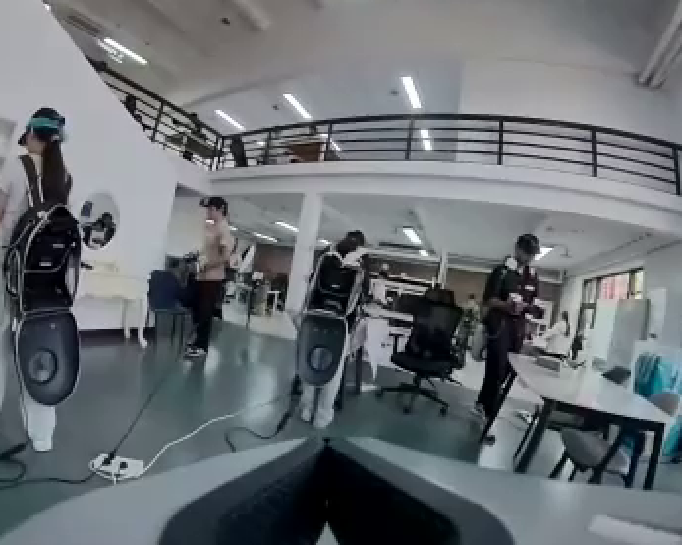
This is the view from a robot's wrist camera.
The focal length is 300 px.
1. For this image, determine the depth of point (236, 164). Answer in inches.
232.0 in
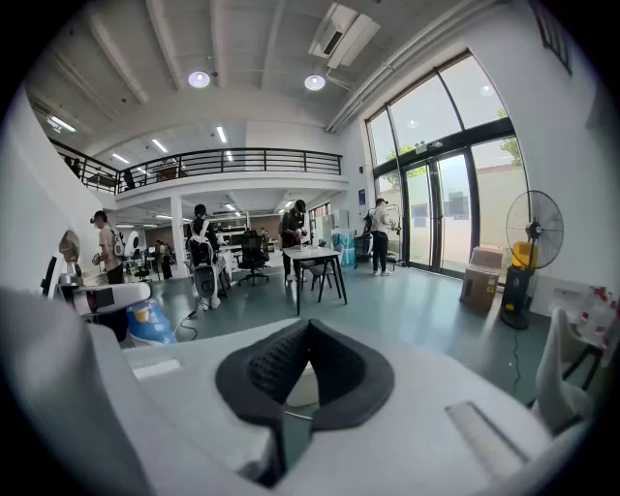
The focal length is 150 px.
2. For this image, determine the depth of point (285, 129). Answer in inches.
165.3 in
